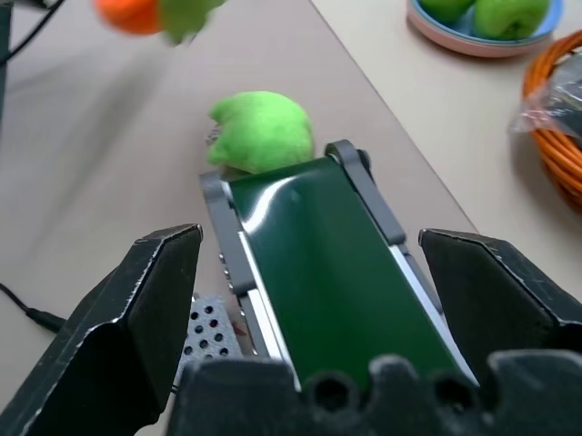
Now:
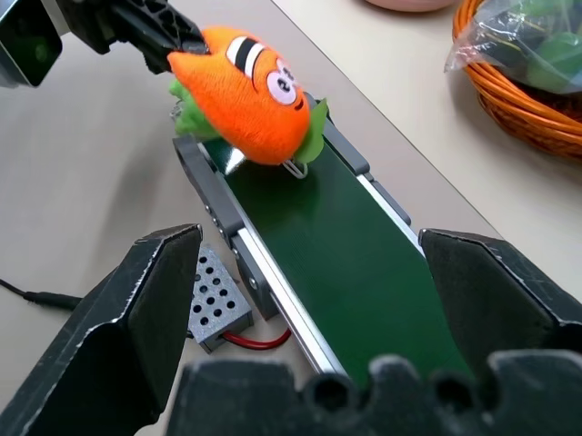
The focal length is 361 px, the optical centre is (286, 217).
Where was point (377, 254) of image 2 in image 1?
[398, 346]
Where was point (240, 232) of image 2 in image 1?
[250, 292]
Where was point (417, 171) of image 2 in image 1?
hidden
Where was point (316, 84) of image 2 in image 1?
[364, 126]
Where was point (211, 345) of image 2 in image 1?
hidden
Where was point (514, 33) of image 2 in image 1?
out of view
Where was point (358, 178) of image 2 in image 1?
[391, 248]
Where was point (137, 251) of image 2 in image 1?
on the gripper
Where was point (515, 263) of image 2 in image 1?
on the gripper
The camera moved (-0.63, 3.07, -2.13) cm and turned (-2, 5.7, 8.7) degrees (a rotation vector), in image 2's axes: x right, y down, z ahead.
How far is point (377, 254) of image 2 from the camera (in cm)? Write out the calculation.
In image 1: (398, 346)
Lens distortion: small
With the camera's turn undone = (398, 346) rotated by (2, -5.7, -8.7) degrees = (375, 314)
Shift in y = 314 - 254 = 60 px
Pixels from centre = 314 - 217 = 97 px
Depth = (focal length * move down - pixels from centre * move ahead) / shift = (361 * 3.07 - 97 * (-2.13)) / 60 = (1108.27 - (-206.61)) / 60 = 1314.88 / 60 = 21.9 cm
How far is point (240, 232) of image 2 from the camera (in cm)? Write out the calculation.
In image 1: (250, 292)
Lens distortion: small
With the camera's turn undone = (250, 292) rotated by (2, -5.7, -8.7) degrees = (225, 287)
Shift in y = 287 - 232 = 55 px
Pixels from centre = 287 - 217 = 70 px
Depth = (focal length * move down - pixels from centre * move ahead) / shift = (361 * 3.07 - 70 * (-2.13)) / 55 = (1108.27 - (-149.1)) / 55 = 1257.37 / 55 = 22.9 cm
